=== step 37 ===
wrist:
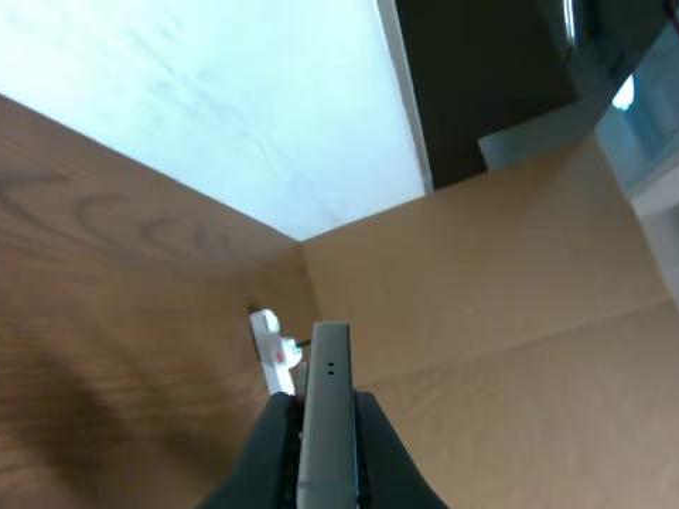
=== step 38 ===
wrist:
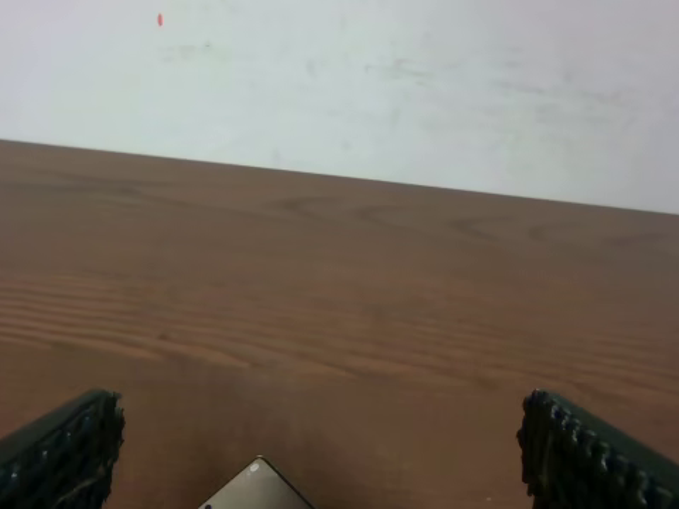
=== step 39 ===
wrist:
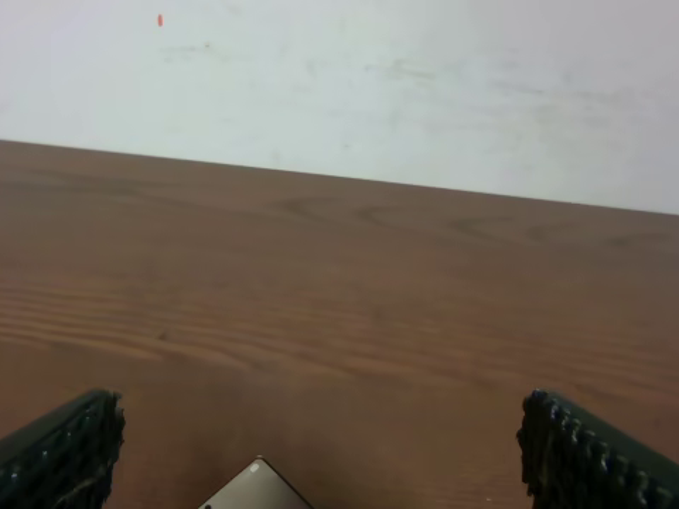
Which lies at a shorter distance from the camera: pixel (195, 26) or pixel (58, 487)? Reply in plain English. Pixel (195, 26) and pixel (58, 487) differ in depth, and the closer of them is pixel (58, 487).
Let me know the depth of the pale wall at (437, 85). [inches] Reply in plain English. In camera coordinates, the pale wall at (437, 85) has a depth of 22.1in.
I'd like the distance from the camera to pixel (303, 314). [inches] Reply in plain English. The estimated depth of pixel (303, 314) from the camera is 14.7in.
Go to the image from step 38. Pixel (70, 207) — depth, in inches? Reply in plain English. The camera sees pixel (70, 207) at a depth of 18.5in.
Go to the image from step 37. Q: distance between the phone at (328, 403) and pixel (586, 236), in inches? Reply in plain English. The distance separating the phone at (328, 403) and pixel (586, 236) is roughly 43.9in.
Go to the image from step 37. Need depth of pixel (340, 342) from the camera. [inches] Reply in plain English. The distance from the camera to pixel (340, 342) is 4.0in.
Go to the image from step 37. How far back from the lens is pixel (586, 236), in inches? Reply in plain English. The z-distance from the camera to pixel (586, 236) is 41.2in.
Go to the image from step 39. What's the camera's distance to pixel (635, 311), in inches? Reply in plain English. Seen from the camera, pixel (635, 311) lies at a depth of 17.3in.
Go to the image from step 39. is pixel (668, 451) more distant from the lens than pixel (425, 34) No.
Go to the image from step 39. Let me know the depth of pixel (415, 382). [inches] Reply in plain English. The camera is separated from pixel (415, 382) by 12.9in.
